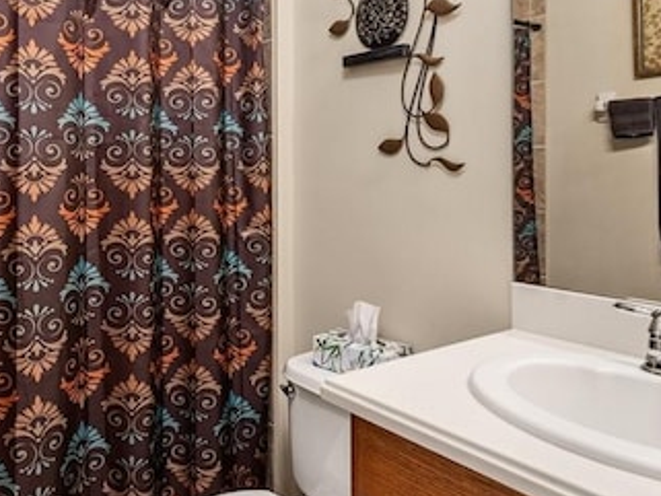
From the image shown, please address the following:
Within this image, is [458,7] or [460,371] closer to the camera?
[460,371]

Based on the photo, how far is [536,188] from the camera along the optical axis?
134 cm

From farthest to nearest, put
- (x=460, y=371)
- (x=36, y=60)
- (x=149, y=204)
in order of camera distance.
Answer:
(x=149, y=204) → (x=36, y=60) → (x=460, y=371)

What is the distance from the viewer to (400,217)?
1.58 m

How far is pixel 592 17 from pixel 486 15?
8.4 inches

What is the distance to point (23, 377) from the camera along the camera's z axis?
1356 mm

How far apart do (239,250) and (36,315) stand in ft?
2.07

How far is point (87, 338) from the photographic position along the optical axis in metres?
1.49

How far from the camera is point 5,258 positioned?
1.33 metres

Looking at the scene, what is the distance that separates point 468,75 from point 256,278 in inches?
33.4

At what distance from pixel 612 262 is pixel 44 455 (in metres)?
1.34

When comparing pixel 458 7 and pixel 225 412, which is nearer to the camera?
pixel 458 7

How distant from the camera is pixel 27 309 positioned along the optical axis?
4.43 feet

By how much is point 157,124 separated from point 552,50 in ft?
3.27

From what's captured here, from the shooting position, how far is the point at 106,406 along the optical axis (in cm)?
159

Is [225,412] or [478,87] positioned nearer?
[478,87]

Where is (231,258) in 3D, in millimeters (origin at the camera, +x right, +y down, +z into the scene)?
(-308, 28, 1781)

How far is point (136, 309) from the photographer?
5.20 ft

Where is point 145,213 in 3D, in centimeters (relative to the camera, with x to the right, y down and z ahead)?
(-52, -10, 157)

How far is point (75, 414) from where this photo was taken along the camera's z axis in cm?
151

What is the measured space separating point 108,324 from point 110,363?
11cm

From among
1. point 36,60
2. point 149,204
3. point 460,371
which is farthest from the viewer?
point 149,204

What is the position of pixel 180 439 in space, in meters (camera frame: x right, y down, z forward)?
(-0.45, 0.56, 1.75)
